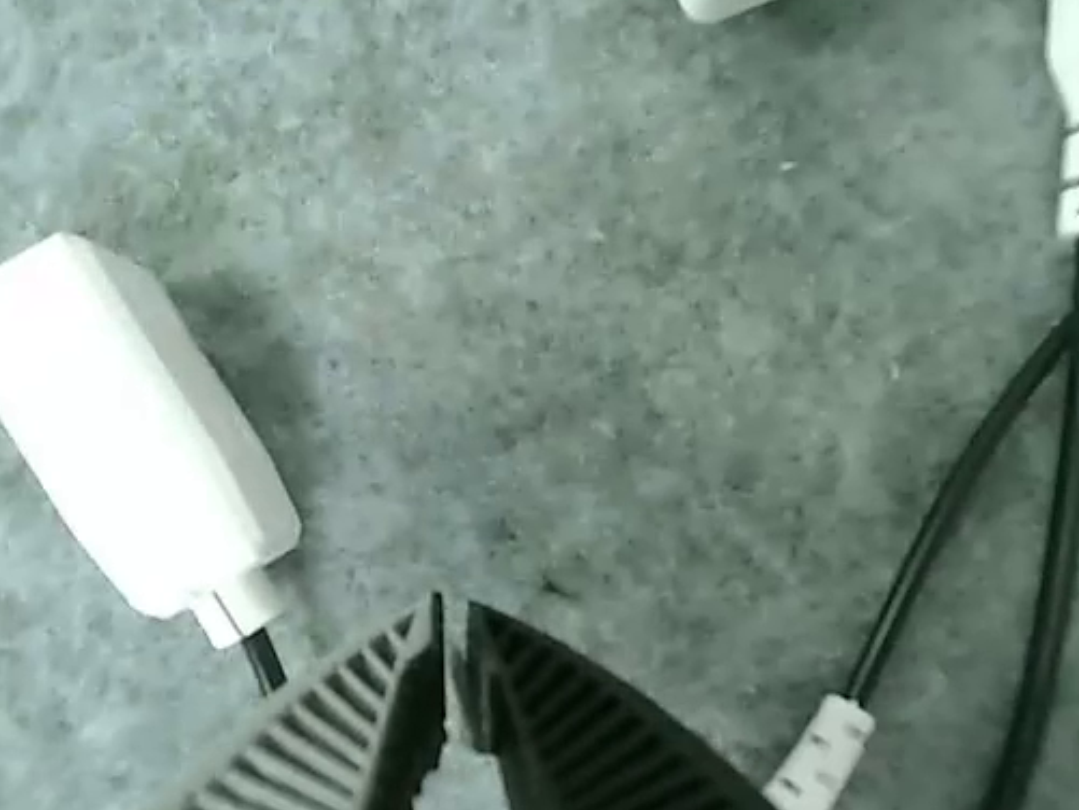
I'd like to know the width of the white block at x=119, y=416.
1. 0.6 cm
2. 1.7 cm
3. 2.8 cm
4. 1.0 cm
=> 3.
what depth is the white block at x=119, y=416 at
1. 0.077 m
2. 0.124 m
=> 2.
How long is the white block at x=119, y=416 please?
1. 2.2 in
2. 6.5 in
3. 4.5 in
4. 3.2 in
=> 1.
